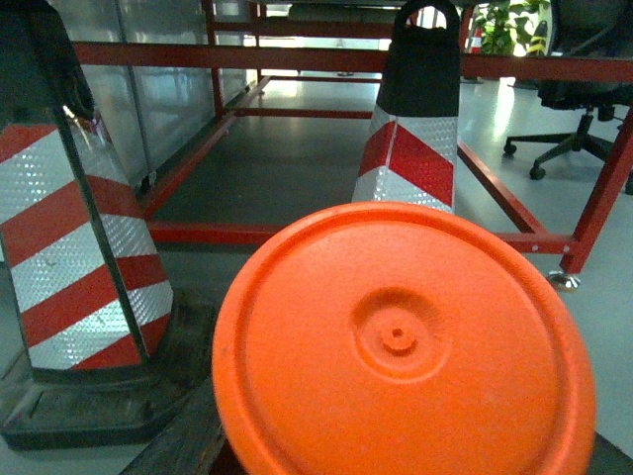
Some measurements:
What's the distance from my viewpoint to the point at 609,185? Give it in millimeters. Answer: Somewhere near 926 millimeters.
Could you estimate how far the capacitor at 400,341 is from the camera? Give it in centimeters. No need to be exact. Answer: Approximately 6 centimeters.
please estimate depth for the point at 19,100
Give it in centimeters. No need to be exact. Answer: Maybe 50 centimeters.
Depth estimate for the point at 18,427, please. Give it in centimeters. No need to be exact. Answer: It's roughly 63 centimeters from the lens.
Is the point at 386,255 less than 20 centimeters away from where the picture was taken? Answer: yes
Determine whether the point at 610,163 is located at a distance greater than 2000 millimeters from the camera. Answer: no
